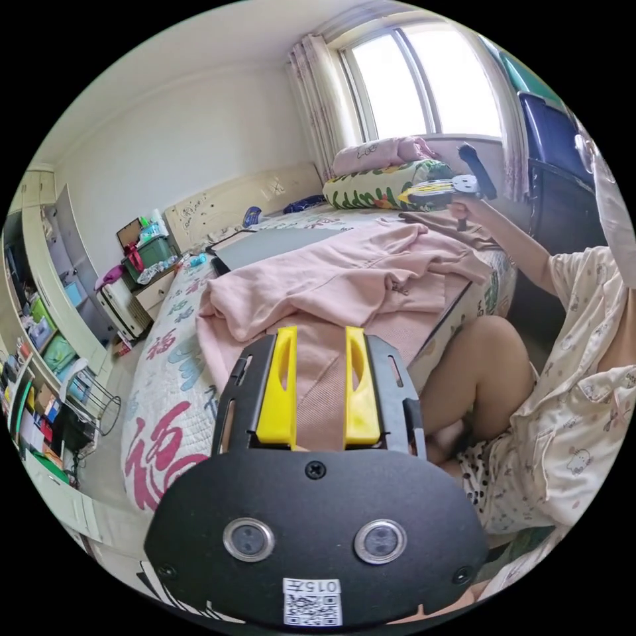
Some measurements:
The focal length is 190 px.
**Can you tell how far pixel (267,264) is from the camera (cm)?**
46.8 centimeters.

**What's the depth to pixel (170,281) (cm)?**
152.4 centimeters.

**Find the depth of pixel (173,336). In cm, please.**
47.9 centimeters.

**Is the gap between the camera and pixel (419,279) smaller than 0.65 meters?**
Yes.

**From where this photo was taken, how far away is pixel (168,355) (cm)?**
40.4 centimeters.

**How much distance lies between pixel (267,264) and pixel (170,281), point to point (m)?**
1.774 meters.

